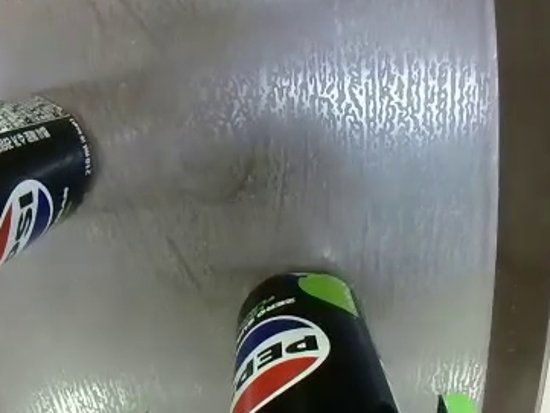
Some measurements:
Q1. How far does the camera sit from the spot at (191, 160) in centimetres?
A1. 21.1

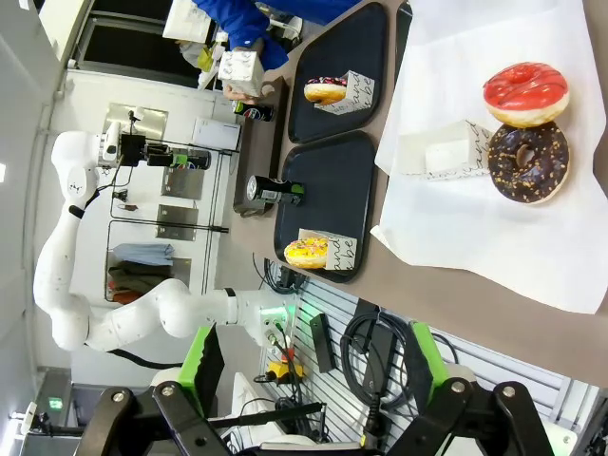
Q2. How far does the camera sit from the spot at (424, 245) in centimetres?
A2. 40.0

